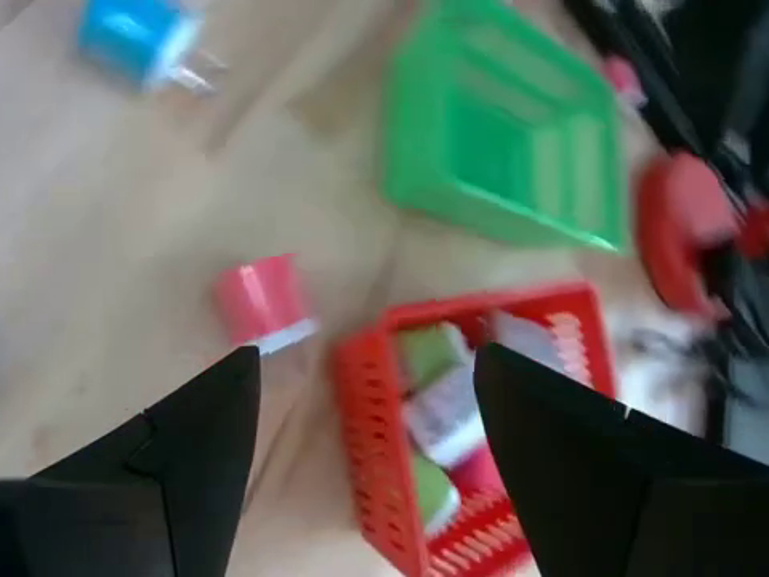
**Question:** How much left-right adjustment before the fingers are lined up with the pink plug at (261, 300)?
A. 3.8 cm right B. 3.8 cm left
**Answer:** B.

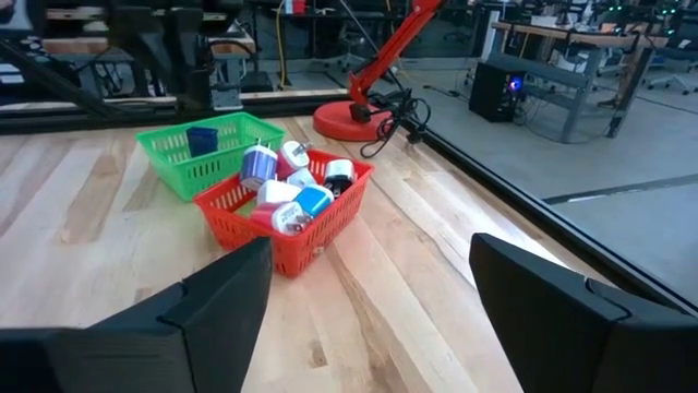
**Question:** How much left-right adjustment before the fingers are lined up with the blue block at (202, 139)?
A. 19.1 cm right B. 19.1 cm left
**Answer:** B.

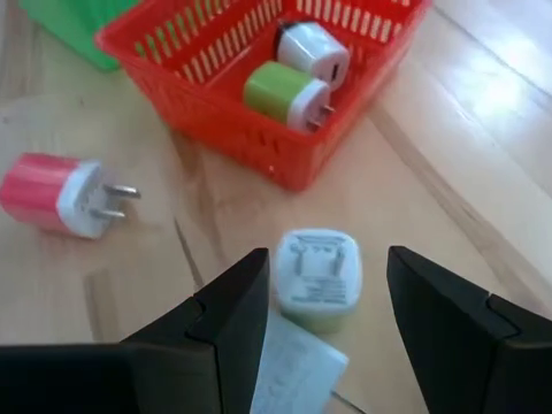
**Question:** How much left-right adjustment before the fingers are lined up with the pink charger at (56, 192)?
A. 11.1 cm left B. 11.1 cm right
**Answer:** A.

